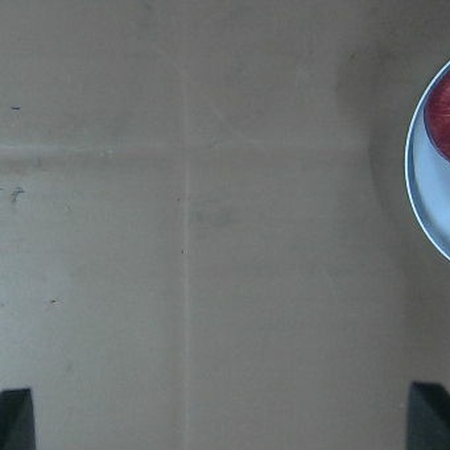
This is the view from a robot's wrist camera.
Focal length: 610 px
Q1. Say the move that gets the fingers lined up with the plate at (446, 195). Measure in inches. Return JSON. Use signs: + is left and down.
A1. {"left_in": -7.1, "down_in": -0.7}

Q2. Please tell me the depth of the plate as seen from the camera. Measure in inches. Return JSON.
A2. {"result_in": 17.1}

